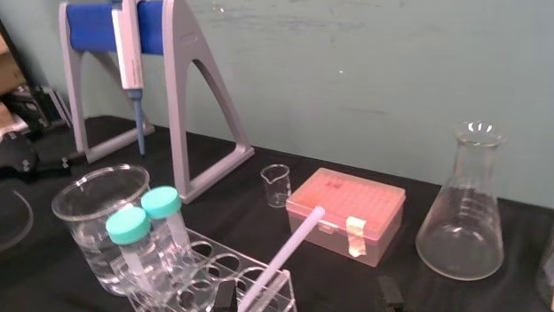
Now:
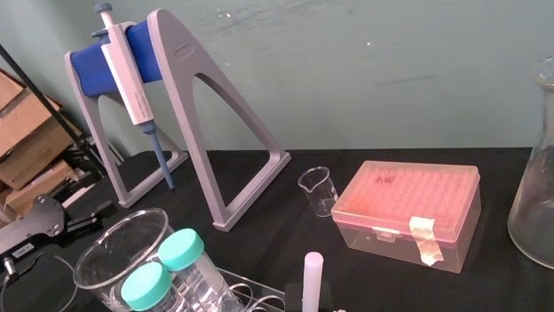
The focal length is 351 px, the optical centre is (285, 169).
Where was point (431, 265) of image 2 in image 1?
[355, 257]
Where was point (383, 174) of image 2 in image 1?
[333, 181]
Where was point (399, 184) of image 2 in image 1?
[345, 191]
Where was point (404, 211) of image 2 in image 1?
[344, 211]
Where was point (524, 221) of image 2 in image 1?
[428, 236]
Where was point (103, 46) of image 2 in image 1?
[114, 11]
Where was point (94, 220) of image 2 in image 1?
[65, 165]
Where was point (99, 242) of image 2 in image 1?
[77, 183]
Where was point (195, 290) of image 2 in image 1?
[162, 240]
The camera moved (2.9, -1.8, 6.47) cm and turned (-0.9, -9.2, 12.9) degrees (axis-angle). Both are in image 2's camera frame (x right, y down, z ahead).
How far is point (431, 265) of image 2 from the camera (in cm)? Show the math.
Same point in image 1: (355, 257)
Lens distortion: small
Without the rotation = (355, 257) rotated by (0.9, 9.2, -12.9) degrees = (434, 230)
Shift in y = 230 − 265 = -35 px
Pixels from centre = 230 − 169 = 61 px
Depth = (focal length × move down − pixels from centre × move ahead) / shift = (351 × (-1.8) − 61 × 6.47) / (-35) = (-631.8 − 394.67) / (-35) = -1026.47 / (-35) = 29.3 cm
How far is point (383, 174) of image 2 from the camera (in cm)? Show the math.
Same point in image 1: (333, 181)
Lens distortion: small
Without the rotation = (333, 181) rotated by (0.9, 9.2, -12.9) degrees = (393, 158)
Shift in y = 158 − 174 = -16 px
Pixels from centre = 158 − 169 = -11 px
Depth = (focal length × move down − pixels from centre × move ahead) / shift = (351 × (-1.8) − (-11) × 6.47) / (-16) = (-631.8 − (-71.17)) / (-16) = -560.63 / (-16) = 35.0 cm
